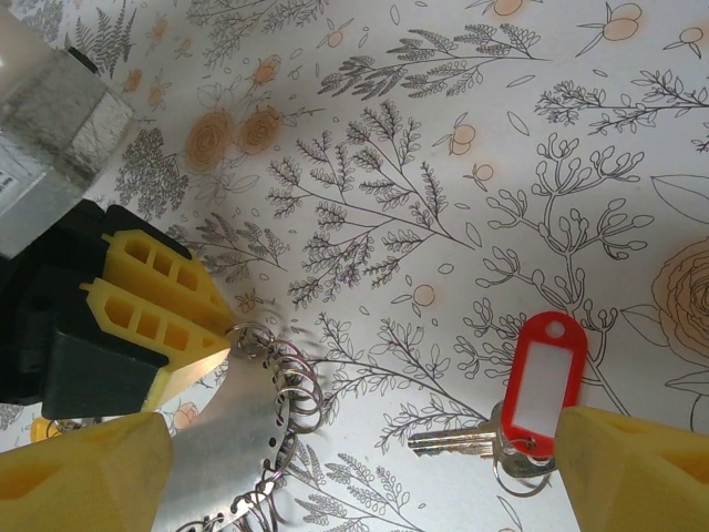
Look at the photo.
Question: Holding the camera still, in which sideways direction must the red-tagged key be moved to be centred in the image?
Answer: Left

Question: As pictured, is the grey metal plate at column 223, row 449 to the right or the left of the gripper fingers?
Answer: Left

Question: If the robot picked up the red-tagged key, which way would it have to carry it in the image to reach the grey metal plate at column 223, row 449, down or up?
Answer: Down

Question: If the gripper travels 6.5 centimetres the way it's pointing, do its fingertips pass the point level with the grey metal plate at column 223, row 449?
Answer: No

